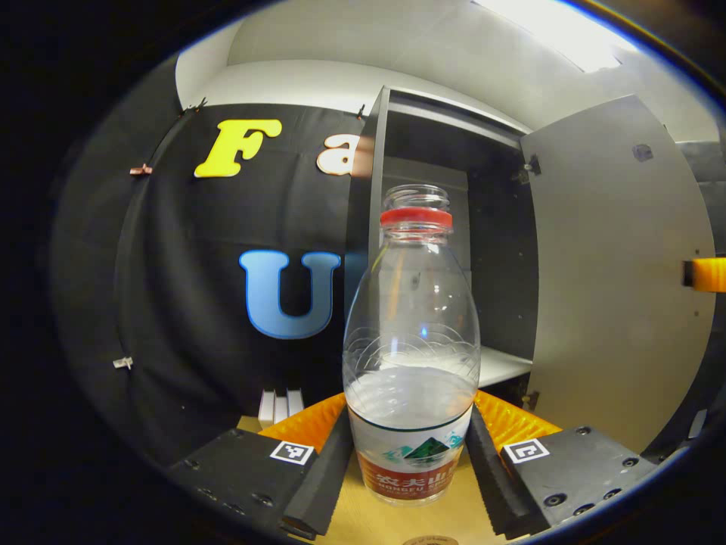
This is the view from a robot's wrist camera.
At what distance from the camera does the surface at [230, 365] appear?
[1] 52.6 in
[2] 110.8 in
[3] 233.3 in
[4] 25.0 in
[4]

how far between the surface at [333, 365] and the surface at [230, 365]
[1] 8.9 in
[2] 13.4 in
[2]

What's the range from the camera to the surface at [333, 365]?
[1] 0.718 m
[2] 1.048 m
[1]

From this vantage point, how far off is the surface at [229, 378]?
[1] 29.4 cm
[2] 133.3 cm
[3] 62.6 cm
[3]

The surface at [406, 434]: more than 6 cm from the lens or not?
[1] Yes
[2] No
[1]

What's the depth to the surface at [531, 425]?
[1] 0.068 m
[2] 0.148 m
[1]

